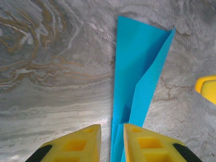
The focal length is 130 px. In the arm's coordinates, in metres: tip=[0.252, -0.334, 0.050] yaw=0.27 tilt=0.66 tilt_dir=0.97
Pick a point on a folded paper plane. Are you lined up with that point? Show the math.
Folded paper plane: pixel (135, 67)
Spot straight below the gripper: (92, 117)
Offset right in the image ≈ 0.048 m
Offset up in the image ≈ 0.048 m
Image right, in the arm's axes = (cos(yaw), sin(yaw)) = (cos(0.27), sin(0.27)) = (0.964, 0.267)
Image up, in the arm's axes = (-sin(yaw), cos(yaw)) = (-0.267, 0.964)
Move = offset right × image right + offset up × image up = 0.048 × (0.964, 0.267) + 0.048 × (-0.267, 0.964) = (0.033, 0.059) m
Goal = tip + move = (0.252, -0.334) + (0.033, 0.059) = (0.285, -0.275) m
Distance to move = √(0.033² + 0.059²) = 0.068 m
Lined up (within 0.02 m)? 0.068 ≥ 0.02, so no
